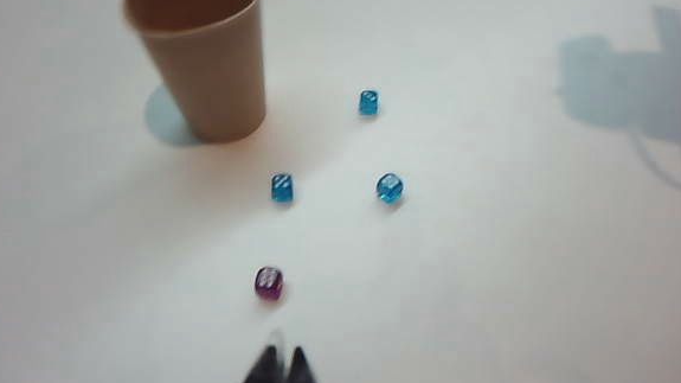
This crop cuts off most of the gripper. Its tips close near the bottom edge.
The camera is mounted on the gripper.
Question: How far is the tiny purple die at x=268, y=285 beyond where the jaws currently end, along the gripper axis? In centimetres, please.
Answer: 13.7

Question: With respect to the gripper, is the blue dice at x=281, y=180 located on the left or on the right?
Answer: left

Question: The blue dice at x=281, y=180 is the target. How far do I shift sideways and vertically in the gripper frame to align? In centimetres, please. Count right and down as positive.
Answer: (-2.3, 8.3)

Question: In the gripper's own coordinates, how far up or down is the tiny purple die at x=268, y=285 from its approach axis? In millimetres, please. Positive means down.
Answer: 107

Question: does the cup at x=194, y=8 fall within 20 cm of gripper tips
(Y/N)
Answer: N.

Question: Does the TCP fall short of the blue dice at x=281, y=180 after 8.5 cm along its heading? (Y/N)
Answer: Y.

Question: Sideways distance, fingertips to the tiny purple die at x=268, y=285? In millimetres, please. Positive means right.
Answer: -25

